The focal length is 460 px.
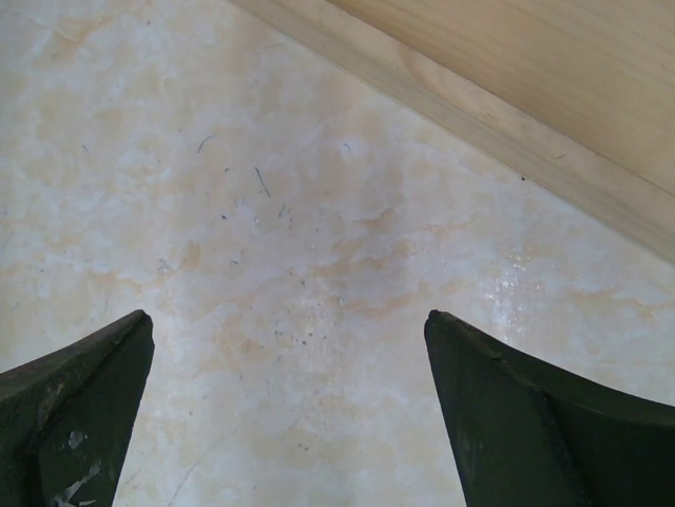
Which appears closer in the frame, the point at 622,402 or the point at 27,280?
the point at 622,402

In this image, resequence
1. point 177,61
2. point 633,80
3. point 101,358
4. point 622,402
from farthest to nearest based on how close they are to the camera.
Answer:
point 177,61 → point 633,80 → point 101,358 → point 622,402

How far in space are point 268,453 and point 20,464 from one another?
27.8 centimetres

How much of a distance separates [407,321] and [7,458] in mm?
267

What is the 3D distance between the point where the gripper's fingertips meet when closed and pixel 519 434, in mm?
77

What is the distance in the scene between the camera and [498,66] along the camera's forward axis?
305mm

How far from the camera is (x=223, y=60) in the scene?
33.6 centimetres

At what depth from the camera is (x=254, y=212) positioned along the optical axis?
0.33 metres

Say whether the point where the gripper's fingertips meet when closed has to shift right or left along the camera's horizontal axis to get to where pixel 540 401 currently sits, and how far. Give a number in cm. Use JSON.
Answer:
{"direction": "right", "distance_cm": 5.1}

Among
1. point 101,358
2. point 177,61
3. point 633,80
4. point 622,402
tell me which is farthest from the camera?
point 177,61

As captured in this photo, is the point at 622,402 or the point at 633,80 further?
the point at 633,80

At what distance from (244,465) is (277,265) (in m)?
0.15

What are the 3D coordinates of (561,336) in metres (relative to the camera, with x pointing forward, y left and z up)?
(0.303, -0.144, -0.054)

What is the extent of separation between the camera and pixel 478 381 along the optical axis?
0.11 meters

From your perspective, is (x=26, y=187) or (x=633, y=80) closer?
(x=633, y=80)

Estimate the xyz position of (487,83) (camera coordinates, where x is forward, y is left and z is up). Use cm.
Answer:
(30.6, -9.8, 11.1)

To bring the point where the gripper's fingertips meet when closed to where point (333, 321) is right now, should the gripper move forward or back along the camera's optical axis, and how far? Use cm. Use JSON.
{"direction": "forward", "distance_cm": 17.5}

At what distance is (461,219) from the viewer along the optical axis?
1.024 feet

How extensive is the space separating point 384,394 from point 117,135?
28.2cm

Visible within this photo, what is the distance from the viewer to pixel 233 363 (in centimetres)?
33.3

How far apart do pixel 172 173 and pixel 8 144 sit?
15.4cm

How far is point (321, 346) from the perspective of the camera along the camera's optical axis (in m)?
0.32

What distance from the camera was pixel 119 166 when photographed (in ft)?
1.14

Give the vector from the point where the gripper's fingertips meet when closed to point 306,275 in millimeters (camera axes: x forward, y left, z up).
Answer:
(178, 8, 6)

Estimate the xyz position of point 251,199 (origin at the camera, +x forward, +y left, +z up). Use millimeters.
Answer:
(332, 64, 40)

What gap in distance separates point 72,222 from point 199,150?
0.403 feet

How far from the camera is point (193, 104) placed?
339mm
